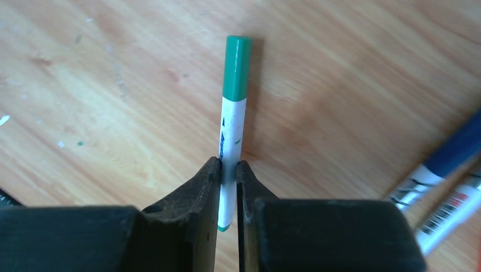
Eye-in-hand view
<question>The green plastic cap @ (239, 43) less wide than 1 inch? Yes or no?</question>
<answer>Yes.</answer>
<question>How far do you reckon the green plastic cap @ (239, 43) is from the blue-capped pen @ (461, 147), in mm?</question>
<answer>Straight-line distance, the green plastic cap @ (239, 43) to the blue-capped pen @ (461, 147): 108 millimetres.</answer>
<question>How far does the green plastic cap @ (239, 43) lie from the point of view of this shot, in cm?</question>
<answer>From where the picture was taken, the green plastic cap @ (239, 43) is about 11.3 centimetres away.</answer>
